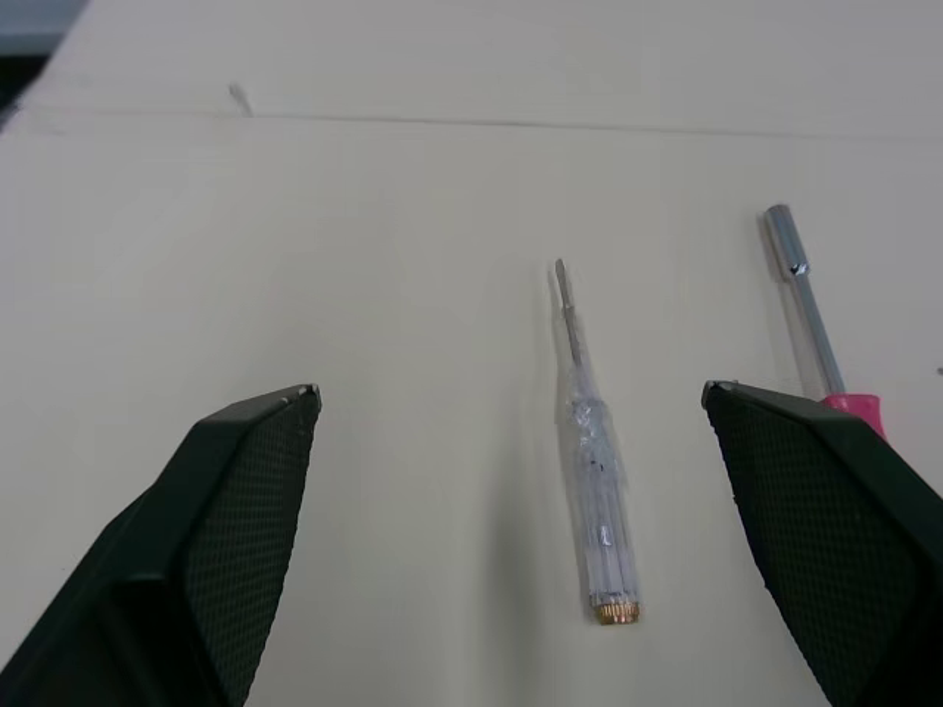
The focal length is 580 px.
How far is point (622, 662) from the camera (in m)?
0.16
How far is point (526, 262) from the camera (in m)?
0.24
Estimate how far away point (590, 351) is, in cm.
21.4
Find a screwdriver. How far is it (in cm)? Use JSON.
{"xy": [597, 475], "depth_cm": 19.1}
